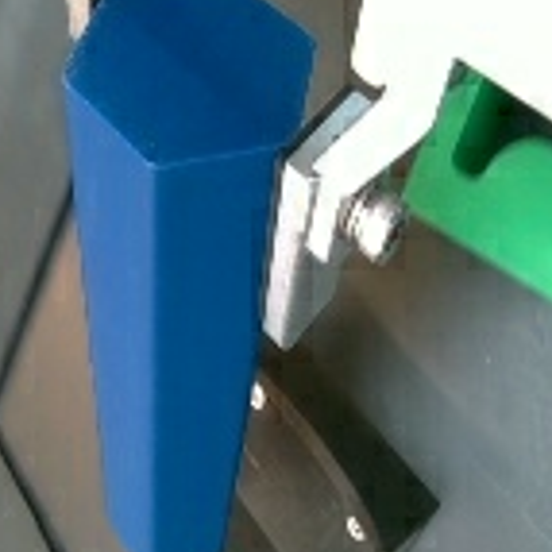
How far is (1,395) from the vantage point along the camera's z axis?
47.3cm

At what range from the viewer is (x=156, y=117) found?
12.1cm

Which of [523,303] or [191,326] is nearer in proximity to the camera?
[191,326]

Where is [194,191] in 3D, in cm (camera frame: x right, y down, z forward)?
(-1.6, -1.3, 12.0)

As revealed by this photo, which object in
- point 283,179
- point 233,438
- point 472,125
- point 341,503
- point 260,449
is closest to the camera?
point 283,179

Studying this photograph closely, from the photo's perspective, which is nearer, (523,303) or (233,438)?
(233,438)

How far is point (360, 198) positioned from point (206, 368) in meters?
0.060

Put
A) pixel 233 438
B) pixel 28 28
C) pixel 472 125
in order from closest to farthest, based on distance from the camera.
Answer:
pixel 233 438, pixel 472 125, pixel 28 28

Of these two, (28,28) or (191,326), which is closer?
(191,326)

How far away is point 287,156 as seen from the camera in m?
0.119

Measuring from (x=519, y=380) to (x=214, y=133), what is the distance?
8.41 inches

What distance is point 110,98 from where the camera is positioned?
0.123 m

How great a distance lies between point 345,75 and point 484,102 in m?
0.089

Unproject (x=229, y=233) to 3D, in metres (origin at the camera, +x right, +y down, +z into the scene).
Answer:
(-0.010, -0.007, 0.130)

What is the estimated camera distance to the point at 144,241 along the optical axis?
4.98 inches

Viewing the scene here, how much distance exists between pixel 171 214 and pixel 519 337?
21.3 centimetres

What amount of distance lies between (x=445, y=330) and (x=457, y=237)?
6.0cm

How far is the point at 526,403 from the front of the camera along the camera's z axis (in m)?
0.286

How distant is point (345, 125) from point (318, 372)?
0.220 m

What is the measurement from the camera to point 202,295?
0.139m

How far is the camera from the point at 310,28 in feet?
1.127

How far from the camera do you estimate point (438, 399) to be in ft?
1.000

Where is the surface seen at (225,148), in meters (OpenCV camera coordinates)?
(-0.010, -0.018, 0.119)
